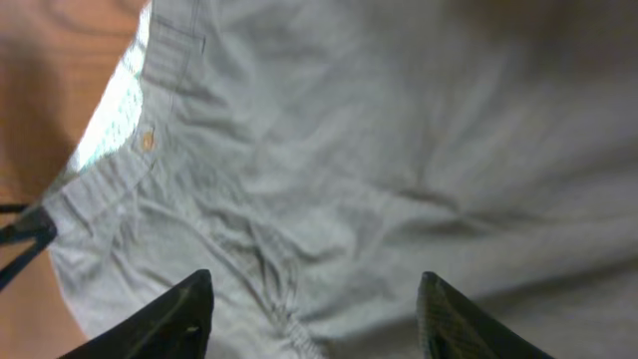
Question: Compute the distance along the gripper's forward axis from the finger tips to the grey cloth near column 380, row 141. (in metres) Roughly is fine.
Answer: 0.13 metres or so.

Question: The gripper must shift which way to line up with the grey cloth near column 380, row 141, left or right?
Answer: Right, judging by the image.

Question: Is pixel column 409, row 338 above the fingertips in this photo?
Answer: No.

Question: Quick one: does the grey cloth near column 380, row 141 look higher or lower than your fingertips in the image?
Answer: In the image, the grey cloth near column 380, row 141 appears higher than the fingertips.

